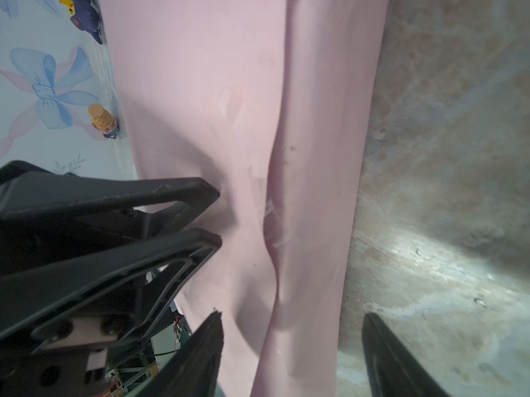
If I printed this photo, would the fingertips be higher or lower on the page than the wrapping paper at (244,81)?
In the photo, the fingertips appear lower than the wrapping paper at (244,81).

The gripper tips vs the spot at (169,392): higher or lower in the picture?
In the picture, the gripper tips appear higher than the spot at (169,392).

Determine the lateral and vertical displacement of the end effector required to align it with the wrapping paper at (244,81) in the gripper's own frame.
You'd move 0.015 metres left and 0.087 metres up.

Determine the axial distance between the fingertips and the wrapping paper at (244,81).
Roughly 0.008 metres ahead of the tips.

